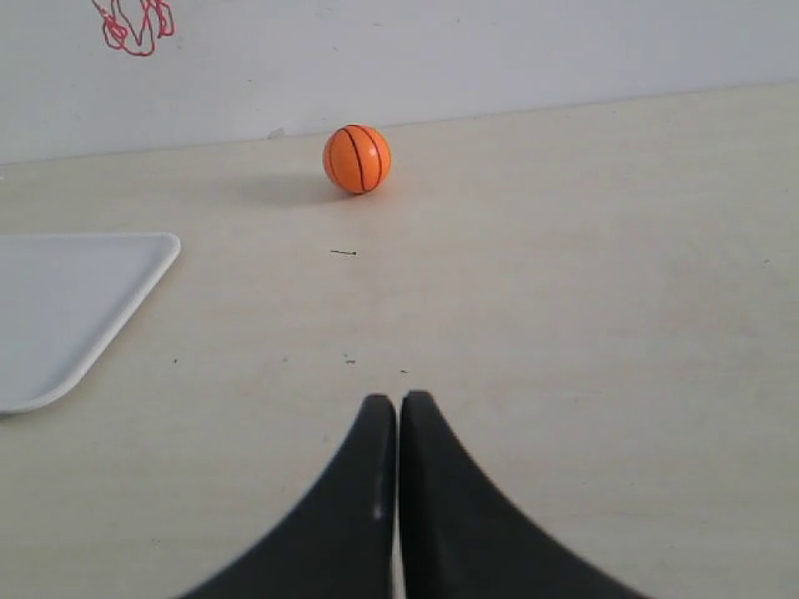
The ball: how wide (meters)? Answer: 0.059 metres
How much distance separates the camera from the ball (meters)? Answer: 0.511 metres
